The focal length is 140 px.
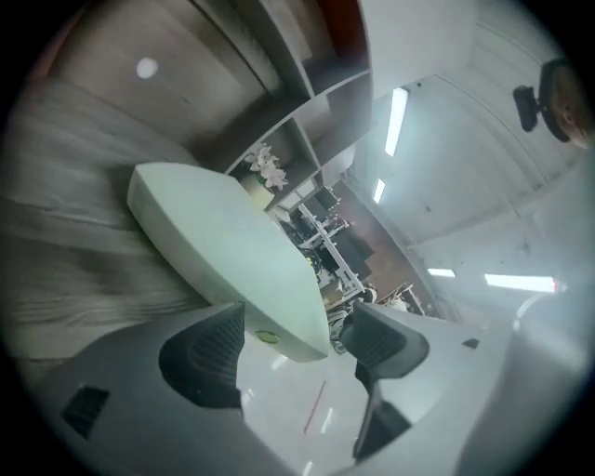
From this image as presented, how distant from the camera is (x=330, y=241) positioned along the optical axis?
88.75 inches

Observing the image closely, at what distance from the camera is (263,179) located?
409 mm

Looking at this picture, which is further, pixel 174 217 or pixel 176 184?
pixel 176 184

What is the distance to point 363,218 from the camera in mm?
4303

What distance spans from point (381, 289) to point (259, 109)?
4690 millimetres

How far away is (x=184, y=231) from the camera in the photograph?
3.97 inches

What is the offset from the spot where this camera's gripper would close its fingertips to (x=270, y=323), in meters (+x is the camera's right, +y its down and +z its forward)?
(-0.037, 0.033, 0.016)

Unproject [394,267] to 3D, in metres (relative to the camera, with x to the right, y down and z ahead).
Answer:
(2.915, 0.925, 3.772)

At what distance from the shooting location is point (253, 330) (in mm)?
140

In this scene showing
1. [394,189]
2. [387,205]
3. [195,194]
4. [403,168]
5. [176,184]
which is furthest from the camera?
[387,205]

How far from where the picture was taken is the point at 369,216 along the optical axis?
14.020 feet

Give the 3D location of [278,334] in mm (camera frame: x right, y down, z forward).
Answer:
(-22, 105, 133)

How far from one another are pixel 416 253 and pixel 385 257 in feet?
3.531

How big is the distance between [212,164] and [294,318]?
43.9 cm

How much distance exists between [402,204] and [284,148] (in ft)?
13.074

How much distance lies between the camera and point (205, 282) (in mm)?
112

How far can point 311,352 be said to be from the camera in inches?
5.64

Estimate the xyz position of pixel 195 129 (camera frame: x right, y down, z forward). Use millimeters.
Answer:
(-279, -291, 271)

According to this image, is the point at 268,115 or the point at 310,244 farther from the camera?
the point at 310,244

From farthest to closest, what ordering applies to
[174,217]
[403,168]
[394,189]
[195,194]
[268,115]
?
[394,189]
[403,168]
[268,115]
[195,194]
[174,217]

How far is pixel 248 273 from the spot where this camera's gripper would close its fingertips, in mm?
72

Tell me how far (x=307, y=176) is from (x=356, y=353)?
1.766ft

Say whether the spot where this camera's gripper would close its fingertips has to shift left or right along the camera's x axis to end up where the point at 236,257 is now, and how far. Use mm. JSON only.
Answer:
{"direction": "left", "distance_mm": 75}

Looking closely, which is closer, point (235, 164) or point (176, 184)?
point (176, 184)

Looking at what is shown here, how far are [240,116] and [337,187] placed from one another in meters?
4.866

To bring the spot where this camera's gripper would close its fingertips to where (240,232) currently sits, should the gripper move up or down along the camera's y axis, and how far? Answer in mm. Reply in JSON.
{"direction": "up", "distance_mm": 59}

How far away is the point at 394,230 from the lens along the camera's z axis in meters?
3.995
